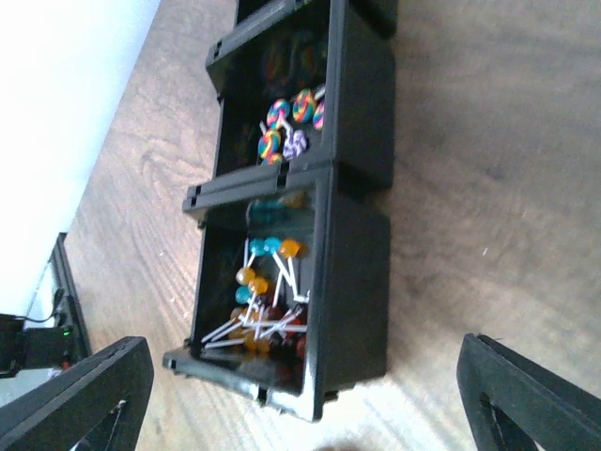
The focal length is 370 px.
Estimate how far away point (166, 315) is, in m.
0.417
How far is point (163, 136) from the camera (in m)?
0.521
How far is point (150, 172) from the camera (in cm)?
52.7
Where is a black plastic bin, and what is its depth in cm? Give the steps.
Pixel: (343, 270)
Endpoints: (268, 405), (300, 173)
Apparent size = √((300 - 268)² + (405 - 173)²) = 234 px
True size ≈ 11.8 cm
Distance = focal length × true size / apparent size = 370 × 11.8 / 234 = 18.7 cm
